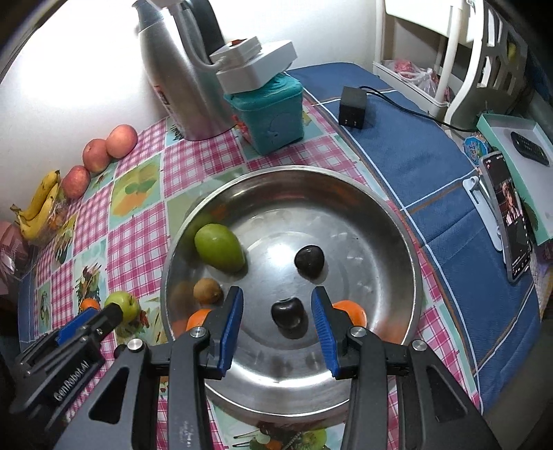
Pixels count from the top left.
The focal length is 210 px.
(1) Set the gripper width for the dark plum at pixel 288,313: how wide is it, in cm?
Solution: Around 2.8 centimeters
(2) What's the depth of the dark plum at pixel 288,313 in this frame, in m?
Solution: Around 0.164 meters
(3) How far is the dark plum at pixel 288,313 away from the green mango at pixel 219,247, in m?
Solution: Around 0.083 meters
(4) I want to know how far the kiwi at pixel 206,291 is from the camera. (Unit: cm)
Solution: Around 18.9 centimeters
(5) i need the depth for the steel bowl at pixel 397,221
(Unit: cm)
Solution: Around 16.7 centimeters
